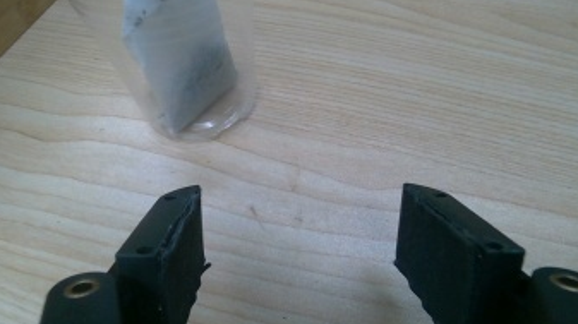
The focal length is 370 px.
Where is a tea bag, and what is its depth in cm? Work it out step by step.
Pixel: (174, 36)
Opposite edges: (138, 60), (224, 36)
Span in the image = √((224 - 138)² + (60 - 36)²) = 89 px
Physical span ≈ 2.9 cm
Depth = focal length · physical span / span in the image = 370 · 2.9 / 89 = 12.1 cm
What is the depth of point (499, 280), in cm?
6.7
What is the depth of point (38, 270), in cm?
12.7
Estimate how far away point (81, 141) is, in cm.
15.4
